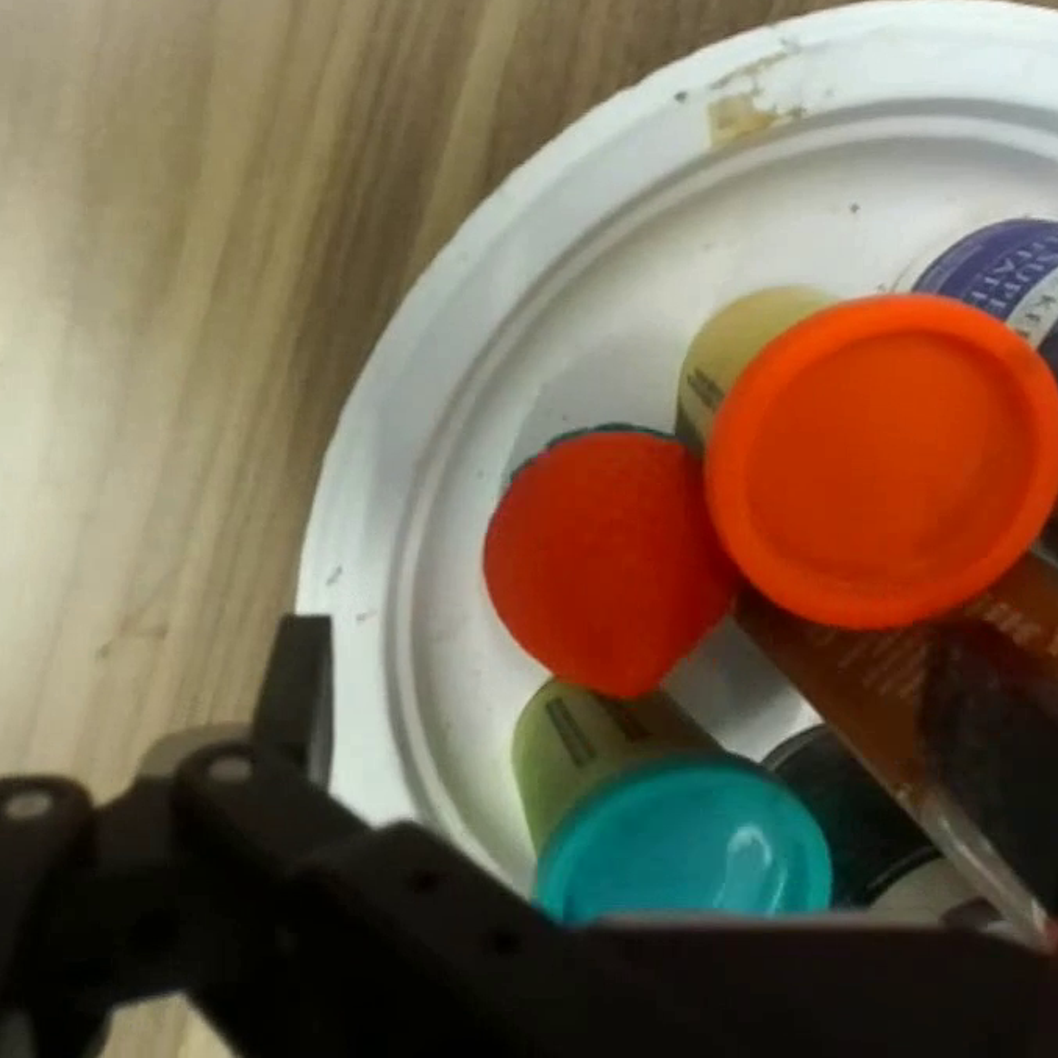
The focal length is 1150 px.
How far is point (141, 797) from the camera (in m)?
0.12
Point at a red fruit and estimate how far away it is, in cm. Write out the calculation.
Position in the image: (610, 558)
Edges: (520, 468), (699, 638)
Size in the image = √((699 − 520)² + (638 − 468)²) = 247 px
True size ≈ 4.3 cm
Depth = focal length × true size / size in the image = 1150 × 4.3 / 247 = 20.0 cm
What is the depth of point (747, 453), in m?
0.17
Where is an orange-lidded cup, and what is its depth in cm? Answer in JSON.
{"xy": [888, 463], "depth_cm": 16.9}
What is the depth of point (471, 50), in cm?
19.5
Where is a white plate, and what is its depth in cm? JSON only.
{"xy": [786, 214], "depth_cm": 20.9}
